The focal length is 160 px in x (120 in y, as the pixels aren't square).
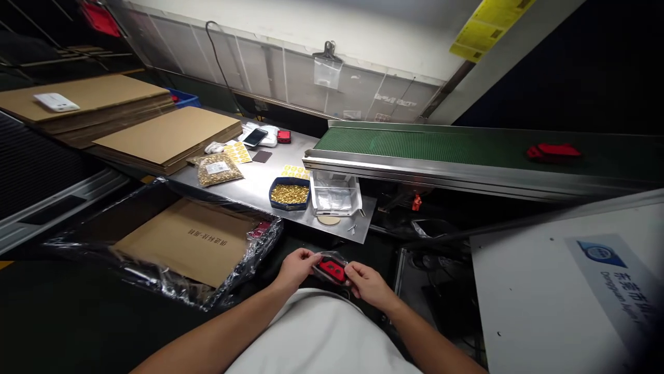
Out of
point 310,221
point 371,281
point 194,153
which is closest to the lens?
point 371,281

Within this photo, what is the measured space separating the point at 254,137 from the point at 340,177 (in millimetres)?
563

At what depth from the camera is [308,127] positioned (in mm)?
1230

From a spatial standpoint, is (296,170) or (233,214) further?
(296,170)

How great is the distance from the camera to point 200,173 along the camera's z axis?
701 millimetres

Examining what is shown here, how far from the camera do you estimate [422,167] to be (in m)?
0.563

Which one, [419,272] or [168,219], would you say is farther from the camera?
[419,272]

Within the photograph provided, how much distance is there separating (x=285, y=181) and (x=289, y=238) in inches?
31.64

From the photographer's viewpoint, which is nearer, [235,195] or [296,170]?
[235,195]

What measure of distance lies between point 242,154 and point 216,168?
172 millimetres

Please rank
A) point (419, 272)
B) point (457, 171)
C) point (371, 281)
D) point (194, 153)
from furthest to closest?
point (419, 272) → point (194, 153) → point (457, 171) → point (371, 281)

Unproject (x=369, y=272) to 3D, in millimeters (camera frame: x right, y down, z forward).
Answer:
(89, 252, 359)

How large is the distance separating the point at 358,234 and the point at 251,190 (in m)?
0.526

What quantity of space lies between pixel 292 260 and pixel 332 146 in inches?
22.67

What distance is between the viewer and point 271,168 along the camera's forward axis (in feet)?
2.670

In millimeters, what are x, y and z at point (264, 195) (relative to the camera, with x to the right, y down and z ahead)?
(-281, 53, 699)

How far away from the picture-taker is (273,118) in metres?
1.278

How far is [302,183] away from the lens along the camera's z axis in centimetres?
70.9

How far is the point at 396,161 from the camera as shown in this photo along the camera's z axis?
59.0cm

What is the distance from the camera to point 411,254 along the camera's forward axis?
1177mm

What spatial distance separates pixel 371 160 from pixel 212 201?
2.280 feet

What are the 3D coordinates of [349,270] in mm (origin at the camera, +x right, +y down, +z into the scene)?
(46, 259, 374)

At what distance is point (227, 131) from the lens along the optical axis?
88.6cm
